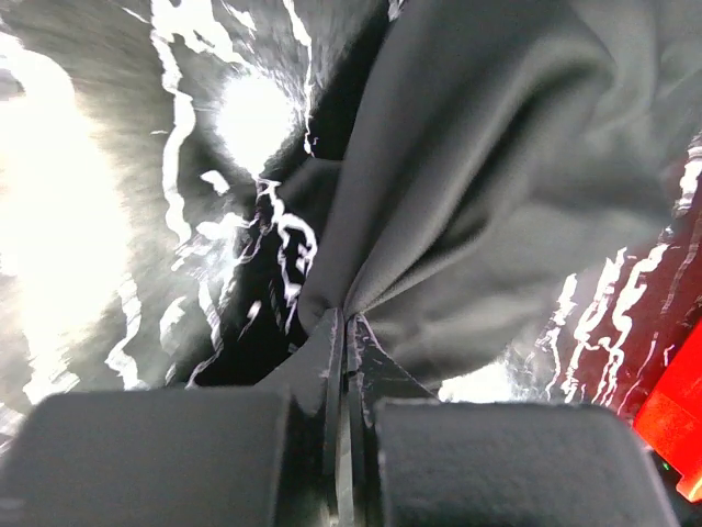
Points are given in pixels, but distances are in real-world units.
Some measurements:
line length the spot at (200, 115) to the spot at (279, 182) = 43 millimetres
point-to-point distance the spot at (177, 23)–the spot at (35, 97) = 55 millimetres
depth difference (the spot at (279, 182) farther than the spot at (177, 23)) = 40 millimetres
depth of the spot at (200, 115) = 168 millimetres
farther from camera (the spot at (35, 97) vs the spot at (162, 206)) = the spot at (162, 206)
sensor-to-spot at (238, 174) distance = 184 millimetres
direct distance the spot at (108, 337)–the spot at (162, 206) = 68 millimetres
